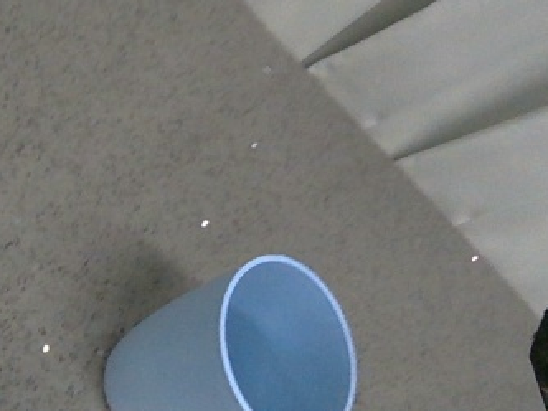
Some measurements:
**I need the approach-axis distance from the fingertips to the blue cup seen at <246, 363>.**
Still 16.4cm.

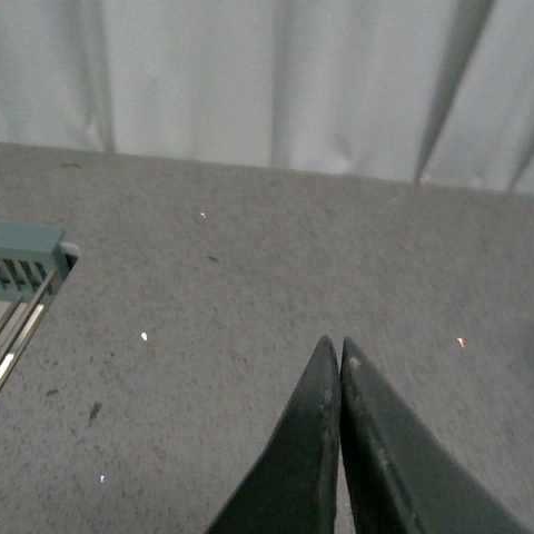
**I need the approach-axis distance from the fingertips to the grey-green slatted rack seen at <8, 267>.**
Still 30.0cm.

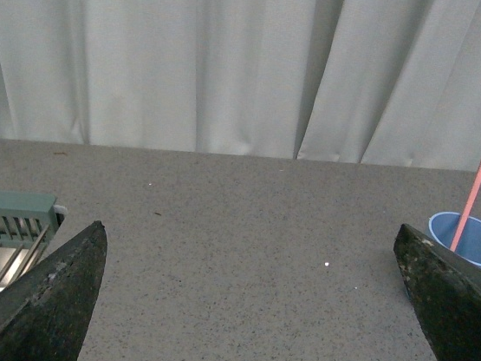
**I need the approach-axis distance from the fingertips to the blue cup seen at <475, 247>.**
Still 21.8cm.

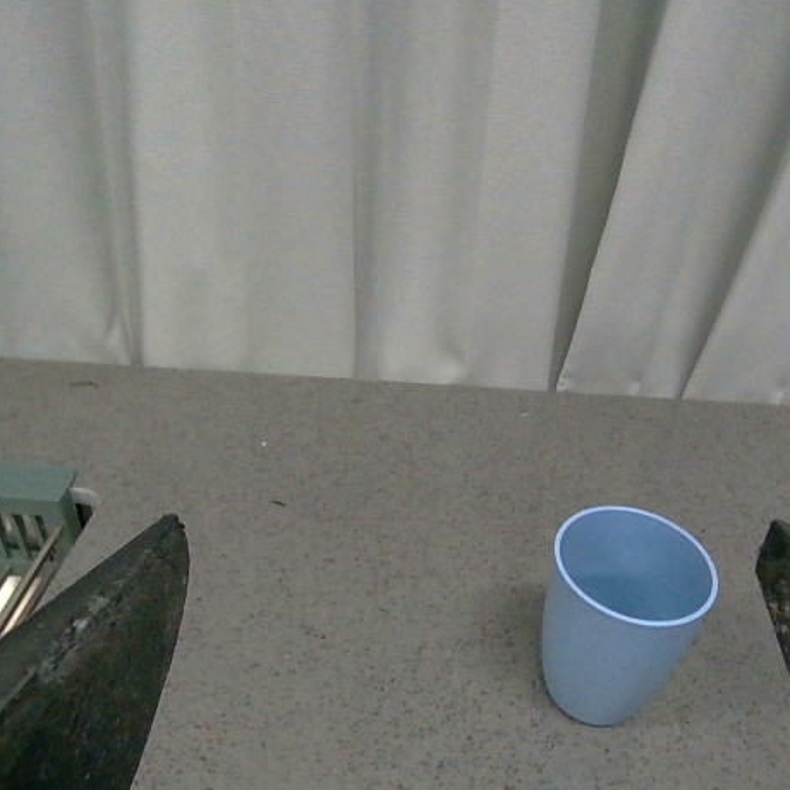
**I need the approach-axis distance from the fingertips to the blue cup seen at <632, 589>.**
Still 20.4cm.

